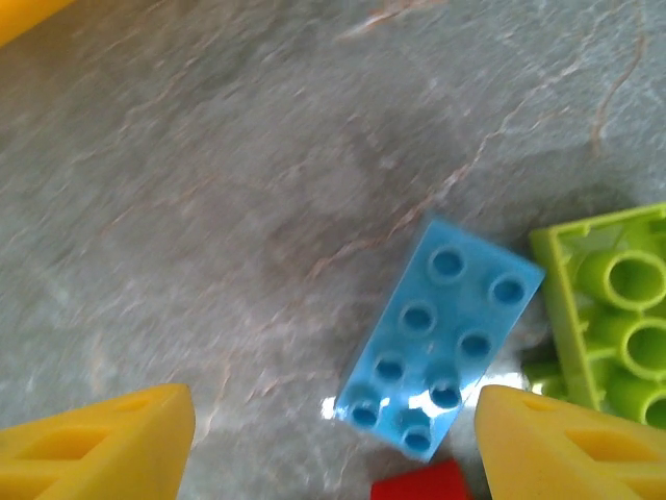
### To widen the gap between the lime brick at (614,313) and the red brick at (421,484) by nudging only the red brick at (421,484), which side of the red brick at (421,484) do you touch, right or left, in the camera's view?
Right.

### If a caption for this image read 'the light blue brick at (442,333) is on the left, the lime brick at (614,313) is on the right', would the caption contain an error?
No.

